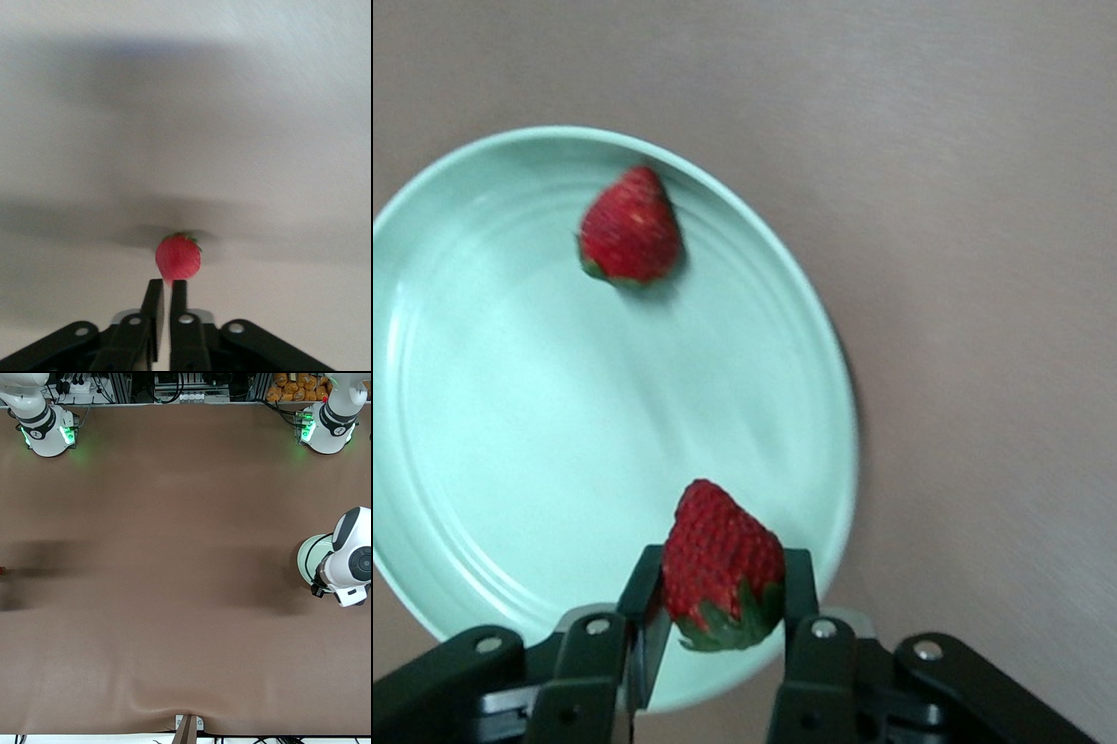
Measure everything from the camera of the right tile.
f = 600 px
From the viewpoint of this photo, the plate @ [449, 511] is 0.243 m away.
From the viewpoint of this photo, the spot at [953, 526] is 0.196 m away.
From the viewpoint of this photo, the strawberry @ [721, 566] is 0.135 m away.
From the viewpoint of this photo, the spot at [1017, 186] is 0.176 m away.
From the viewpoint of this photo, the spot at [1085, 390] is 0.179 m away.
From the viewpoint of this photo, the spot at [823, 352] is 0.177 m away.
The straight-line distance between the strawberry @ [721, 566] and the plate @ [449, 511] is 0.157 m.
